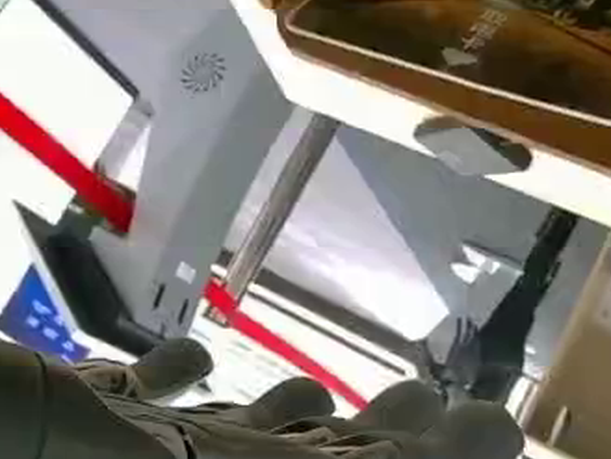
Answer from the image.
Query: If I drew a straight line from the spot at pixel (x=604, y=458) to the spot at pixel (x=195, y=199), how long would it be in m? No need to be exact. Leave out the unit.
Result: 1.7
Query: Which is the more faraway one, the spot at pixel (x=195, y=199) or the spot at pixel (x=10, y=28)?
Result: spot at pixel (x=10, y=28)
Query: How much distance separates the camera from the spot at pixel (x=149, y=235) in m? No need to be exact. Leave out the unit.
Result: 1.4
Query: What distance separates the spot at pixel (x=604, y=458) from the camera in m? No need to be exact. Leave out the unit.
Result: 2.5
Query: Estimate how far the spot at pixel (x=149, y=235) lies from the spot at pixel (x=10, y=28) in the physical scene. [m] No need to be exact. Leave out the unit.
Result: 2.3
